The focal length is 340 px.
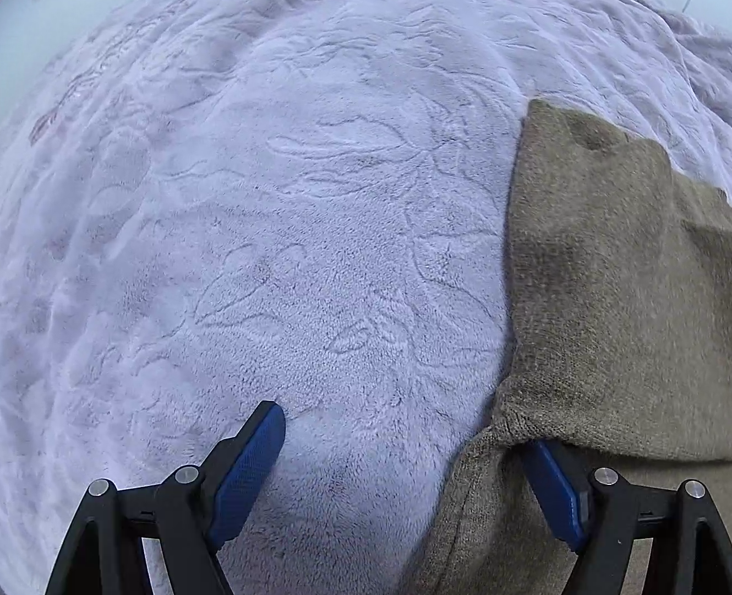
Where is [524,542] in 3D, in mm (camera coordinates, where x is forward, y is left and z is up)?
(88, -54, -87)

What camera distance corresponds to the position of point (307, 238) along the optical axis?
133mm

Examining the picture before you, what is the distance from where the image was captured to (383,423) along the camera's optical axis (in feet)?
0.359

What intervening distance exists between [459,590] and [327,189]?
0.166 m

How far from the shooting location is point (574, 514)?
56 millimetres

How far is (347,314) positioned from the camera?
122mm

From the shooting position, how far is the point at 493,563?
0.284ft

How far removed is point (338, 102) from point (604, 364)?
0.171m

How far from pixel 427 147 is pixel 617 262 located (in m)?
0.099

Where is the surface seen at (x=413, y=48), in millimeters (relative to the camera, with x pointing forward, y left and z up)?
(176, -26, 161)

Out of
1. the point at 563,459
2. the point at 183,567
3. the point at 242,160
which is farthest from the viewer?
the point at 242,160

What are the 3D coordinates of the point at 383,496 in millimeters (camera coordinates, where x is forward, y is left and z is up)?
(100, -5, -66)

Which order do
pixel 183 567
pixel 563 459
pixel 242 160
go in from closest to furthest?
pixel 183 567 < pixel 563 459 < pixel 242 160

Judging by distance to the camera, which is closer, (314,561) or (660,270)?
(314,561)

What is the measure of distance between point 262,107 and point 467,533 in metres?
0.216

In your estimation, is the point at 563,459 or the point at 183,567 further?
the point at 563,459

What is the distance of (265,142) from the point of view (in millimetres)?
151

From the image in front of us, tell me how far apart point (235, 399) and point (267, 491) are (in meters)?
0.034

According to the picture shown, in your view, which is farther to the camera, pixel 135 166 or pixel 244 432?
pixel 135 166

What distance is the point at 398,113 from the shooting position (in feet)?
0.511

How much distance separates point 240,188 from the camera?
142 millimetres

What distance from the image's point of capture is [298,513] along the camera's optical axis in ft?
0.318
